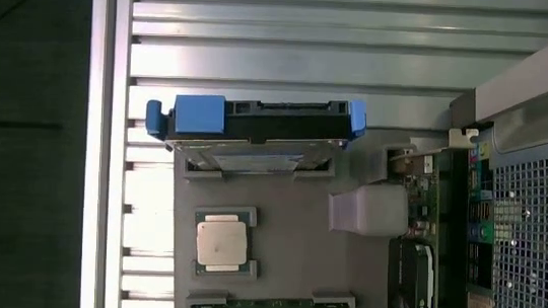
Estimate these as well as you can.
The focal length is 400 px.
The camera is 37.3 cm above the work surface.
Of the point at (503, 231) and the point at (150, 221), the point at (150, 221) is lower.
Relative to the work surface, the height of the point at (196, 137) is 15.7 cm.
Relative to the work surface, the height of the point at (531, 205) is 10.2 cm.
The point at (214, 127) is 16.2 cm above the work surface.
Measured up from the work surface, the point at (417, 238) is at 6.1 cm.
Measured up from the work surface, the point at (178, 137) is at 15.7 cm.
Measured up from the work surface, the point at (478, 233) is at 3.3 cm.
